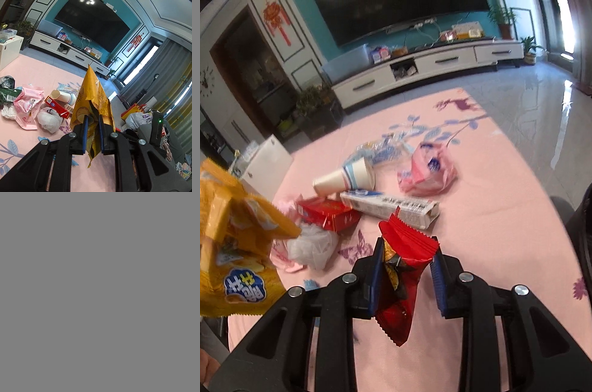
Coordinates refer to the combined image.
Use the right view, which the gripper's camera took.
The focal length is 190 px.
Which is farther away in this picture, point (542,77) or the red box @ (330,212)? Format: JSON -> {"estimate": "point (542,77)"}
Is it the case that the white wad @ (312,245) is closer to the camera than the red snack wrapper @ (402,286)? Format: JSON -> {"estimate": false}
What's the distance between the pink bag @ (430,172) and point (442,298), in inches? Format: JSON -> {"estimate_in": 6.9}
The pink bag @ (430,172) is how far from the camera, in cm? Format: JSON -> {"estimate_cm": 22.6}
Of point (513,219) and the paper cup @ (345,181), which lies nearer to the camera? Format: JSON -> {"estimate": "point (513,219)"}
